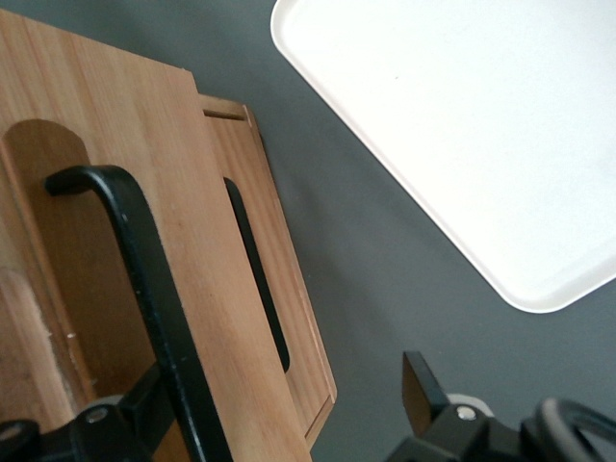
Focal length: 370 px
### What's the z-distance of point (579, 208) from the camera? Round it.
~30 centimeters

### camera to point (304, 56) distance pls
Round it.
~37 centimeters

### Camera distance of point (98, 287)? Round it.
~15 centimeters

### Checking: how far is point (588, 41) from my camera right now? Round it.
~28 centimeters

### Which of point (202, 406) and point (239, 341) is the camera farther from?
point (239, 341)

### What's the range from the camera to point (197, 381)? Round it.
~12 centimeters

